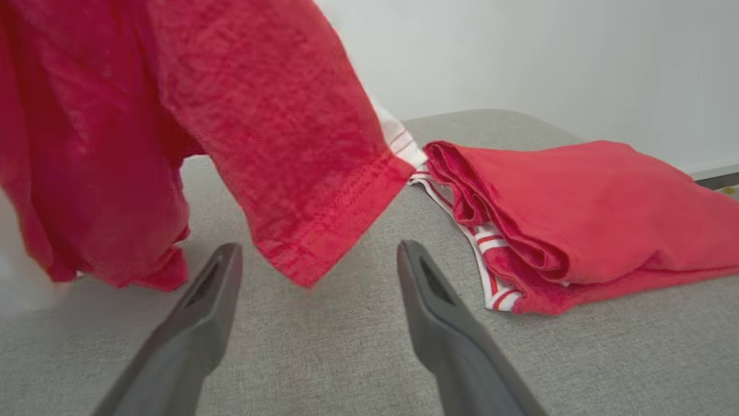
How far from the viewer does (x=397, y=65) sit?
25.71 inches

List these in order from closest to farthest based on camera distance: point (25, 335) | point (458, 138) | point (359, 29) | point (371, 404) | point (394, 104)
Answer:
point (371, 404), point (25, 335), point (458, 138), point (359, 29), point (394, 104)

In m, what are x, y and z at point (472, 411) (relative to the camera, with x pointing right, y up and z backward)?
(0.017, -0.034, -0.063)

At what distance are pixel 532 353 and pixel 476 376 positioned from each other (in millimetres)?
155

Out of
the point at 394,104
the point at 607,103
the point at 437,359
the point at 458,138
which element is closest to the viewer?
the point at 437,359

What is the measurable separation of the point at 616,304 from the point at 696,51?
2.605 ft

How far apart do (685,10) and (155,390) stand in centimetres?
96.4

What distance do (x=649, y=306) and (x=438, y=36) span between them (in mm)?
539

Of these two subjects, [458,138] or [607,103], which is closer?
[458,138]

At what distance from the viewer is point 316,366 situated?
19.5 centimetres

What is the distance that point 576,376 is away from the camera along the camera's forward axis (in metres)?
0.190

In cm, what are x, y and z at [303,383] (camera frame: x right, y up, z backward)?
(-3.3, -8.9, -18.7)

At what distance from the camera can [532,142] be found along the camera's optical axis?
16.82 inches

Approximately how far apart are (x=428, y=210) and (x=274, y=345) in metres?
0.157

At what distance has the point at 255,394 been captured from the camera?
7.18 inches

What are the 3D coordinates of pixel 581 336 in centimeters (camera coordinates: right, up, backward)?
(11.2, -6.8, -20.8)

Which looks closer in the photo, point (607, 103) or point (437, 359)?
point (437, 359)

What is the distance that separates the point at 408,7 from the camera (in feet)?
2.030

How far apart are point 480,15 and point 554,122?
25.4 cm

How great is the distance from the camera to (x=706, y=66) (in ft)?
2.595

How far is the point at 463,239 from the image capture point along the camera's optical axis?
0.273 meters

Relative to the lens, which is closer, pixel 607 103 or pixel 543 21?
pixel 543 21

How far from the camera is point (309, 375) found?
0.626ft
